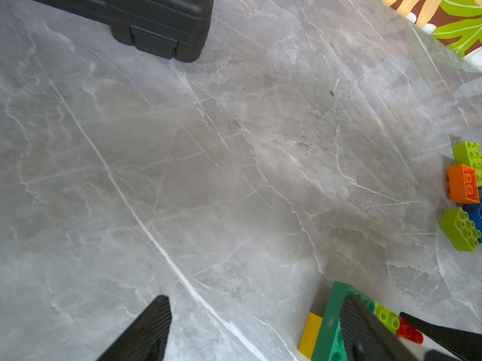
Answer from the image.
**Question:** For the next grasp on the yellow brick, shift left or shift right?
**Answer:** From what I can see, right.

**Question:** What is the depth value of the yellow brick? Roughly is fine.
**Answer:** Around 207 mm.

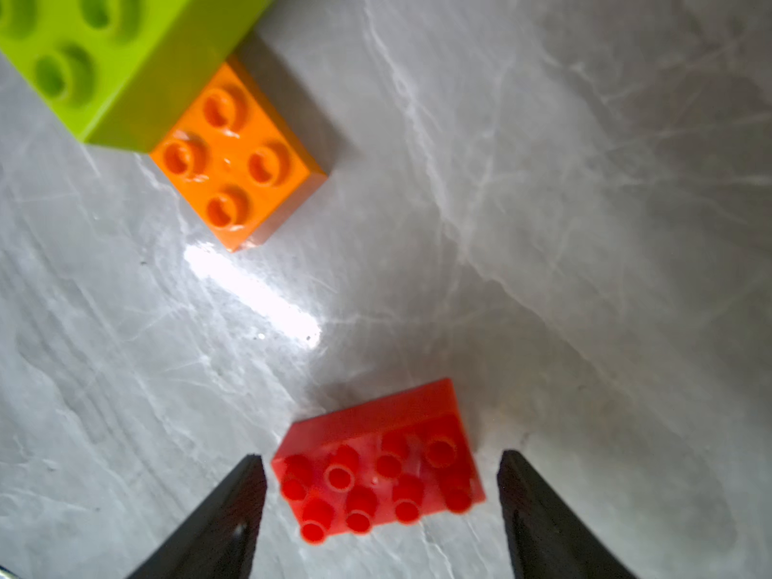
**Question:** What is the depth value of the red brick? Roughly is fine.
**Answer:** Around 97 mm.

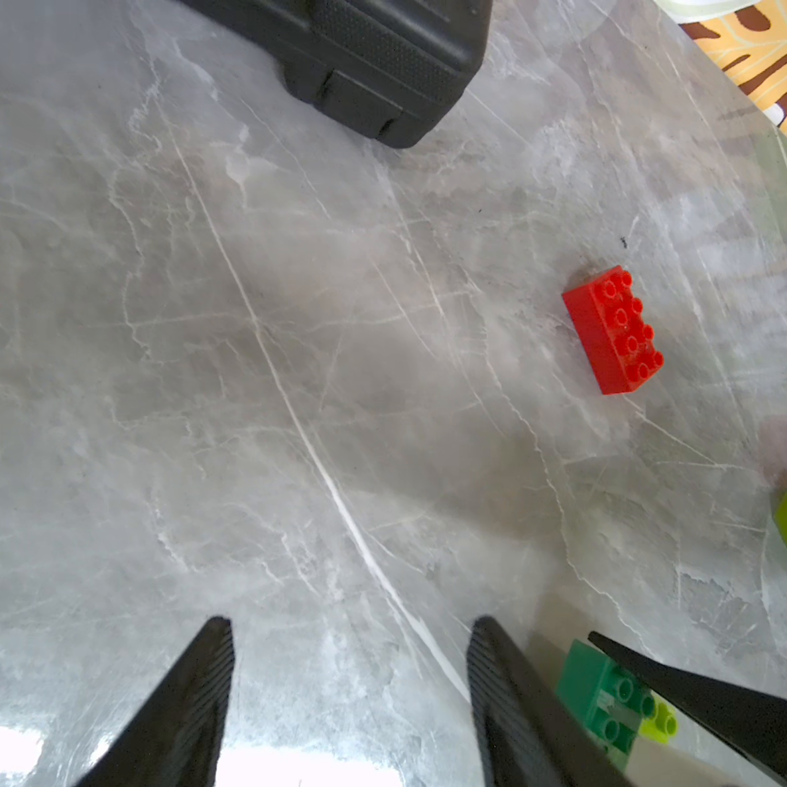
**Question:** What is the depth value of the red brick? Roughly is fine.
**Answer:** Around 256 mm.

